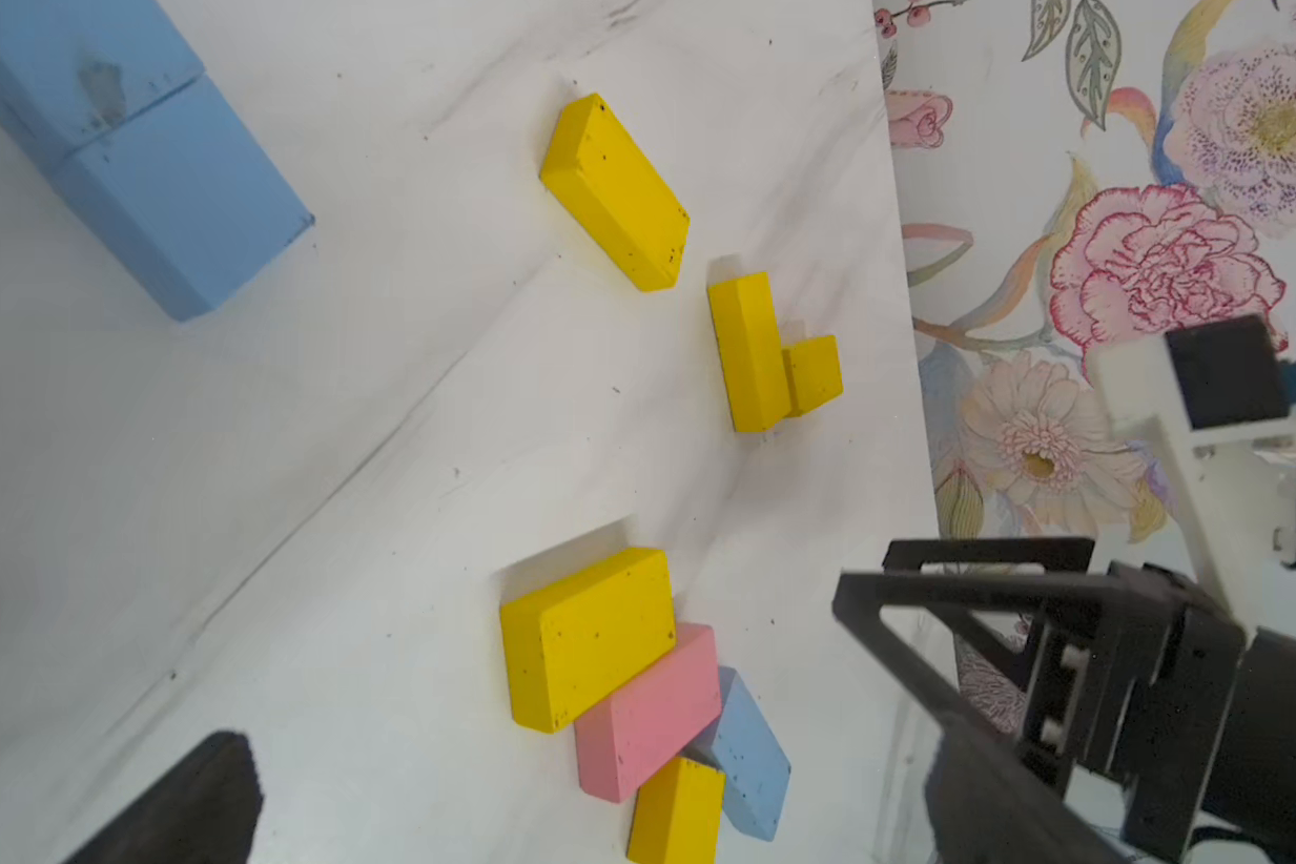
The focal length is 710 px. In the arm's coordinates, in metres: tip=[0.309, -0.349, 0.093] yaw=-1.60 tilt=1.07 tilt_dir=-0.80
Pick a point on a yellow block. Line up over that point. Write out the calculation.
Yellow block: pixel (602, 177)
Spot straight below the gripper: (288, 695)
Error right in the picture ≈ 0.079 m
Error up in the picture ≈ 0.131 m
Picture right, in the arm's axes = (cos(yaw), sin(yaw)) = (cos(-1.60), sin(-1.60)) = (-0.029, -1.000)
Picture up, in the arm's axes = (-sin(yaw), cos(yaw)) = (1.000, -0.029)
Move = error right × picture right + error up × picture up = 0.079 × (-0.029, -1.000) + 0.131 × (1.000, -0.029) = (0.129, -0.083) m
Target = tip + move = (0.309, -0.349) + (0.129, -0.083) = (0.438, -0.432) m
Length of the move = √(0.129² + (-0.083)²) = 0.153 m
Lined up to begin with (within 0.02 m)? 0.153 ≥ 0.02, so no
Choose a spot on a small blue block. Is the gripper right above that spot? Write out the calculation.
Small blue block: pixel (736, 746)
Spot straight below the gripper: (288, 695)
Error right in the picture ≈ 0.163 m
Error up in the picture ≈ -0.039 m
Picture right, in the arm's axes = (cos(yaw), sin(yaw)) = (cos(-1.60), sin(-1.60)) = (-0.029, -1.000)
Picture up, in the arm's axes = (-sin(yaw), cos(yaw)) = (1.000, -0.029)
Move = error right × picture right + error up × picture up = 0.163 × (-0.029, -1.000) + (-0.039) × (1.000, -0.029) = (-0.044, -0.162) m
Target = tip + move = (0.309, -0.349) + (-0.044, -0.162) = (0.265, -0.511) m
Length of the move = √((-0.044)² + (-0.162)²) = 0.168 m
Lined up (within 0.02 m)? 0.168 ≥ 0.02, so no
